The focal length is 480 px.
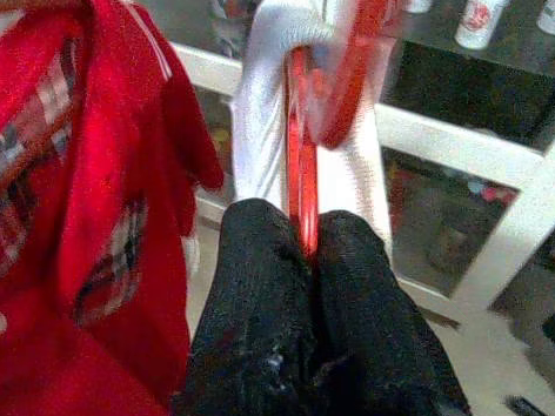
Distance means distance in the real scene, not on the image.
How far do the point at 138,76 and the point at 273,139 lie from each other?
0.226 meters

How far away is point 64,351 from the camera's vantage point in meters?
0.332

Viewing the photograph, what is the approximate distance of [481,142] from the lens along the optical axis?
64.7cm

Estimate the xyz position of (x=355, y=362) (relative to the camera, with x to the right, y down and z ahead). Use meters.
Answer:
(0.010, 0.020, 0.064)

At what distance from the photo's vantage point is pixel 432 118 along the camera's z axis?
675 mm

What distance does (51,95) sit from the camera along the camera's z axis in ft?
0.888

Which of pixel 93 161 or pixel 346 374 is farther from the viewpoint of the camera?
pixel 93 161

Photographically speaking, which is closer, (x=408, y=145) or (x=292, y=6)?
(x=292, y=6)

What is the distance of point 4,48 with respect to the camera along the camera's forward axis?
0.246 meters

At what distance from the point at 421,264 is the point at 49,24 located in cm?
82.9

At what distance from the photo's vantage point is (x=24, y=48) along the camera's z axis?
9.90 inches

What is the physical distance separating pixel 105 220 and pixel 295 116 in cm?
22.9

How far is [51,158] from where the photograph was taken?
0.934 feet

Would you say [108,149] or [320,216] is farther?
[108,149]

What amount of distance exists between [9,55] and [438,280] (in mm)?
866

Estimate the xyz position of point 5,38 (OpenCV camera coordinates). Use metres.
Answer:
(-0.145, -0.091, 0.244)

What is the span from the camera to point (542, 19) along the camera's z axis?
58.4cm

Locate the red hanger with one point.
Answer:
(299, 159)
